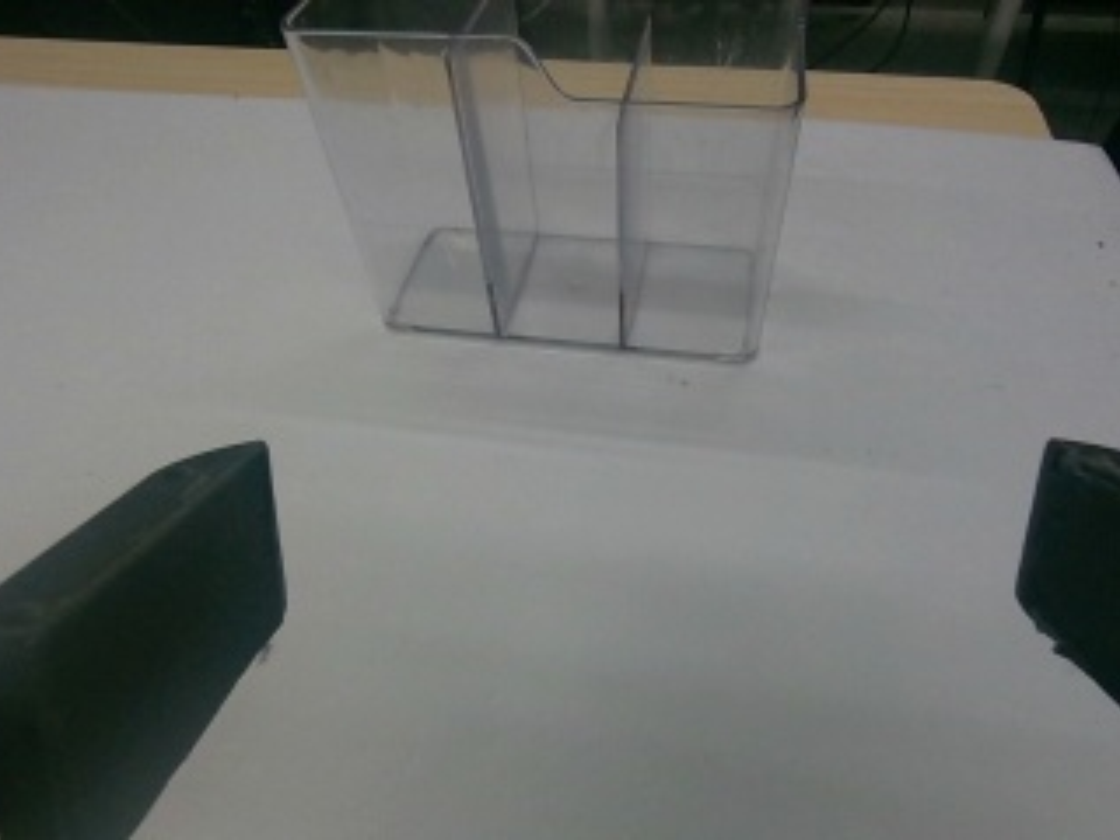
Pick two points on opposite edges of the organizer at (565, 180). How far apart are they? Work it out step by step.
Real span ≈ 12.4 cm
Edges: (337, 180), (789, 180)
Span in the image = 789 - 337 = 452 px
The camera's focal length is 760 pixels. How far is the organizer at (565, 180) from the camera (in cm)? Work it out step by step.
Depth = focal length × real span / span in the image = 760 × 12.4 / 452 = 20.8 cm
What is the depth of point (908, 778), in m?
0.16
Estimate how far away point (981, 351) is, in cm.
23.9
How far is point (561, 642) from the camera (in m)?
0.18
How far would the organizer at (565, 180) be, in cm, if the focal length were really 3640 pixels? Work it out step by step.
Depth = focal length × real span / span in the image = 3640 × 12.4 / 452 = 99.9 cm
